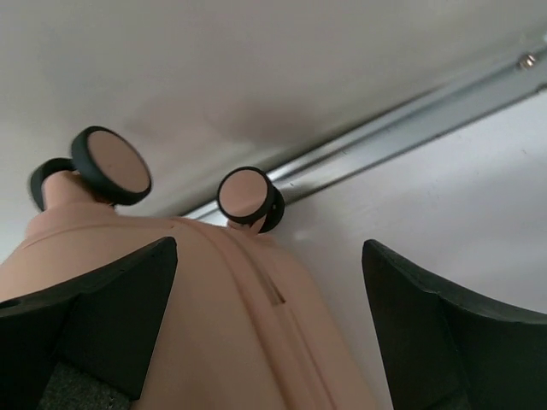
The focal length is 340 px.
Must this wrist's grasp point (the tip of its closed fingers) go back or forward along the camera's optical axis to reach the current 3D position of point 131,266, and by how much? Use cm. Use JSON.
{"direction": "back", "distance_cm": 4.2}

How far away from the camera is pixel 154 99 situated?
10.55 inches

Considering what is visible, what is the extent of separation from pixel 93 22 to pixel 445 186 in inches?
10.79

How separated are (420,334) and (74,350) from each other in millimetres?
85

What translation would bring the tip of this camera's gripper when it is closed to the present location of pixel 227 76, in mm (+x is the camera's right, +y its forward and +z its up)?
(-32, 110, 118)

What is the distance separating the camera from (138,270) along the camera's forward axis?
110 millimetres

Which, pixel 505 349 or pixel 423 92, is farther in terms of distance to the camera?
pixel 423 92

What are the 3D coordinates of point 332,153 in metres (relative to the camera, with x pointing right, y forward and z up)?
(0.056, 0.334, 0.051)

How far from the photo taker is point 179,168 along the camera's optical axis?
1.182 ft

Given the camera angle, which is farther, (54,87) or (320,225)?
(320,225)

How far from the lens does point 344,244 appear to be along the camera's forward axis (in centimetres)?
30.4

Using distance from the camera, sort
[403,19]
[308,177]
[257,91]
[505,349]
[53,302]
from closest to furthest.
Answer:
[505,349]
[53,302]
[403,19]
[257,91]
[308,177]

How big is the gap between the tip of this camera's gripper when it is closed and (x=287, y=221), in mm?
192

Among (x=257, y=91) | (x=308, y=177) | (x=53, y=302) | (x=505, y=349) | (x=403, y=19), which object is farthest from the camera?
(x=308, y=177)

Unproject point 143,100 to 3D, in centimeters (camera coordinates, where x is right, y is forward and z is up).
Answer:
(-10.6, 26.7, 8.3)

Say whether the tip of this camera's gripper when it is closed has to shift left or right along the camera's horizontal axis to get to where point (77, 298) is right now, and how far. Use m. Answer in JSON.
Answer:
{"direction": "left", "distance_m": 0.042}

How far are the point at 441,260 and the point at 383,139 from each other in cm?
11.8

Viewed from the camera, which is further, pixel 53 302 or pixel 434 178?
pixel 434 178

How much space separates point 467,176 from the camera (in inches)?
10.29

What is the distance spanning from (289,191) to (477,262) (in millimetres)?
182

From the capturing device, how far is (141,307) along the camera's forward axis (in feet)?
0.372

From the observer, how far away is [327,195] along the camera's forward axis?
0.321 m

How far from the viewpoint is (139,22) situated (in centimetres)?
20.9

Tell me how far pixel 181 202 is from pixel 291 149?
16.2 centimetres

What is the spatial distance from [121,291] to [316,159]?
268mm

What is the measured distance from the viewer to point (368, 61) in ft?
0.855

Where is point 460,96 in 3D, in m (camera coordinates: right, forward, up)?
(0.155, 0.279, 0.091)
